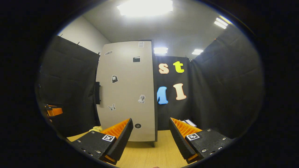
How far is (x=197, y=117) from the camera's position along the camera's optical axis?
783mm

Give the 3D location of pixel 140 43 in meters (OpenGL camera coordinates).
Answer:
(-0.064, 0.326, -0.436)

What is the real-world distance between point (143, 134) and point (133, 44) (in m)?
0.657

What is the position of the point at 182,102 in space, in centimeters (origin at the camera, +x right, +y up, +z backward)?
(48.4, -28.2, -98.7)

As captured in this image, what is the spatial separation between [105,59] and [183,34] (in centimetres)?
234.0

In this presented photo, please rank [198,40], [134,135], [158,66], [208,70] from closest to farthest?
[134,135] → [208,70] → [158,66] → [198,40]

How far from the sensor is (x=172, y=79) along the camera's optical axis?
1149mm

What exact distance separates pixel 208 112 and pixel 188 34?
7.700 ft

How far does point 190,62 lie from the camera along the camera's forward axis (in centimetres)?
121.0

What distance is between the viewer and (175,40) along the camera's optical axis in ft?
6.458

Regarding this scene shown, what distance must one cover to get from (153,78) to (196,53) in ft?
10.239

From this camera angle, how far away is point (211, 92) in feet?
2.211

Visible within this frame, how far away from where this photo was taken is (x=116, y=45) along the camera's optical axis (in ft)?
1.376

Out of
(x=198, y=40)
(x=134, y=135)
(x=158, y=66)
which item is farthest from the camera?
(x=198, y=40)

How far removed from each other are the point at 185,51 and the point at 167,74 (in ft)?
7.153

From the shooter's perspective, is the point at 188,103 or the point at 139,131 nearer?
the point at 139,131

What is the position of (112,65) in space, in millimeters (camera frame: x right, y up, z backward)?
(-223, 138, -394)

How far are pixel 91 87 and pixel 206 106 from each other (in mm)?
1650

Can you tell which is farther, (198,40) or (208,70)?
(198,40)

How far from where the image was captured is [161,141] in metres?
0.494

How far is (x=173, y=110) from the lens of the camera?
0.968 m

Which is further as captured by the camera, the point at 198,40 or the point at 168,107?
the point at 198,40

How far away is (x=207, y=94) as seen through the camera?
28.93 inches
